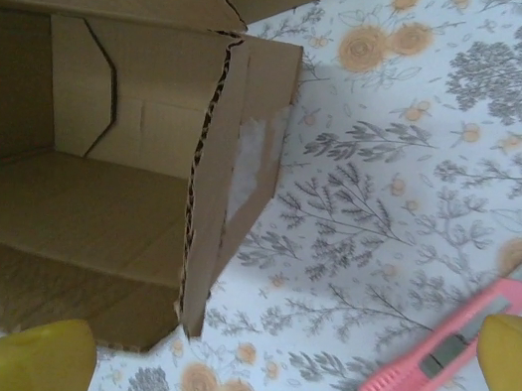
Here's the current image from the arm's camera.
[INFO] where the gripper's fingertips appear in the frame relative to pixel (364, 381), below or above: above
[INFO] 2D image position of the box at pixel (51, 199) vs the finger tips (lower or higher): higher
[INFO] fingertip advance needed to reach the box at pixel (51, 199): 7.0 in
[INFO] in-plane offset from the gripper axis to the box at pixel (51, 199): 6.5 in to the left, 2.0 in down
